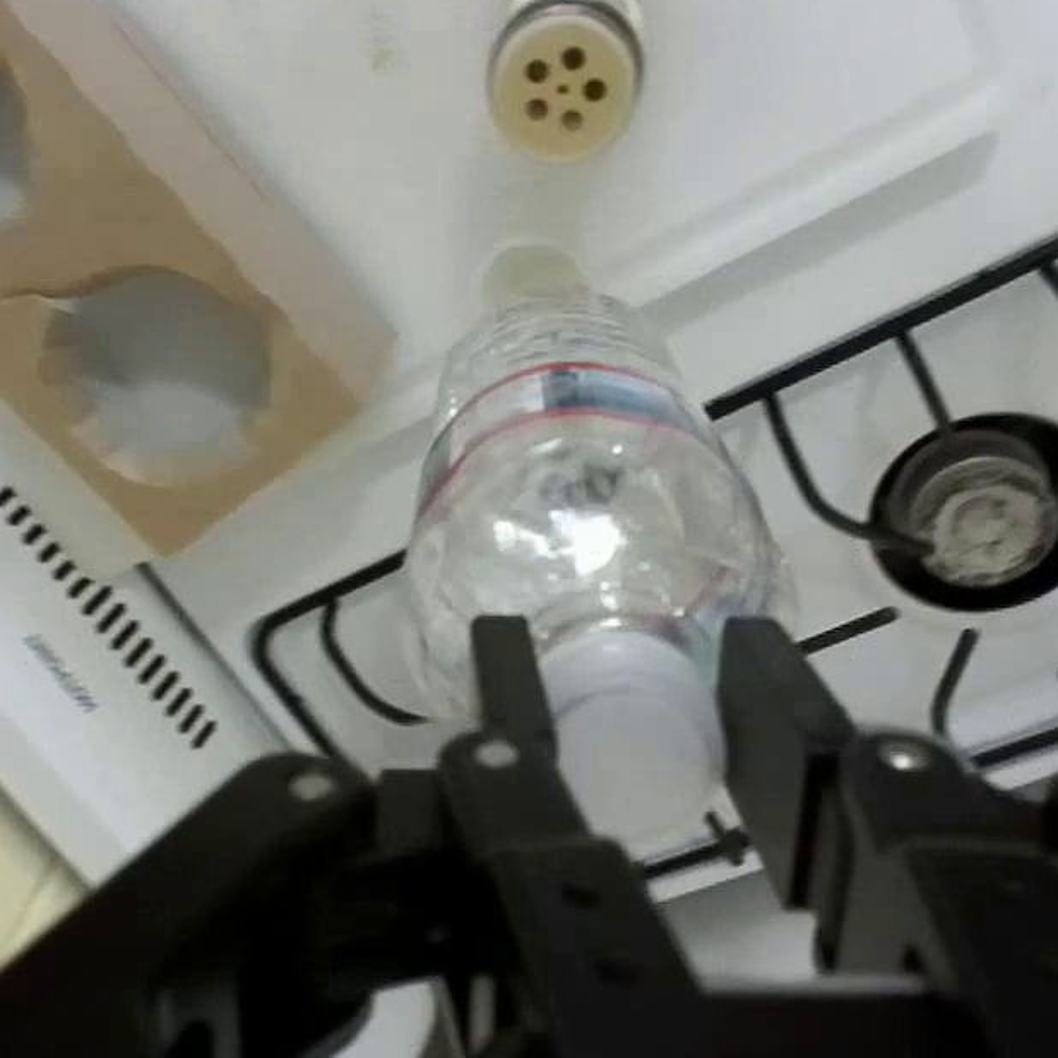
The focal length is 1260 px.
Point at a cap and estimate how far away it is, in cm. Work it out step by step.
Position in the image: (624, 678)
Opposite edges: (615, 631), (658, 837)
Apparent size = sqrt((658 - 615)**2 + (837 - 631)**2) = 210 px
Actual size ~ 2.9 cm
Distance = focal length * actual size / apparent size = 1260 * 2.9 / 210 = 17.4 cm
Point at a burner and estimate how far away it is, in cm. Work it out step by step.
Position in the image: (966, 499)
Opposite edges: (984, 417), (997, 608)
Apparent size = sqrt((997 - 984)**2 + (608 - 417)**2) = 191 px
Actual size ~ 8.9 cm
Distance = focal length * actual size / apparent size = 1260 * 8.9 / 191 = 58.7 cm
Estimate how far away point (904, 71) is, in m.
0.431
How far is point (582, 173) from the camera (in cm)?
46.1
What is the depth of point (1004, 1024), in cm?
8.2
